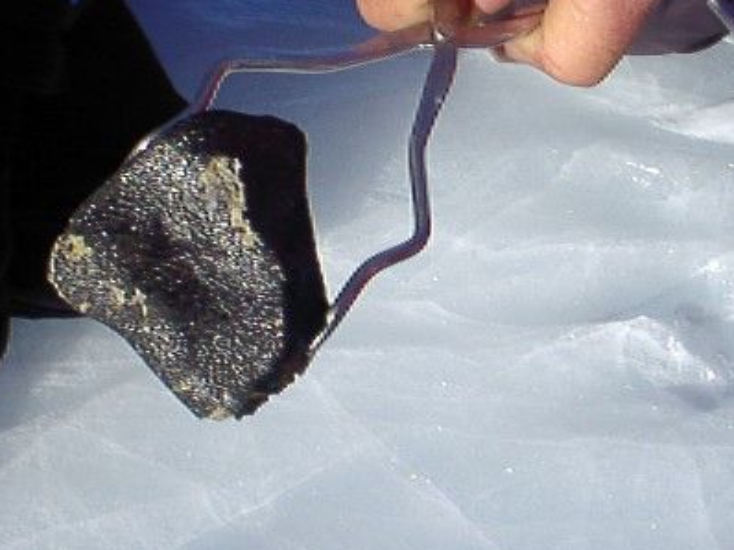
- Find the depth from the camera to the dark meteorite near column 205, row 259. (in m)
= 0.536
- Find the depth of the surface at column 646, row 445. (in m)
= 0.662
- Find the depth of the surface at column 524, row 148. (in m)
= 0.751
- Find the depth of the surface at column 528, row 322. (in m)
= 0.709
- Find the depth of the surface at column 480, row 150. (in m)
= 0.754
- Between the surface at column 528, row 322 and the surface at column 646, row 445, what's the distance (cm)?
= 6.9
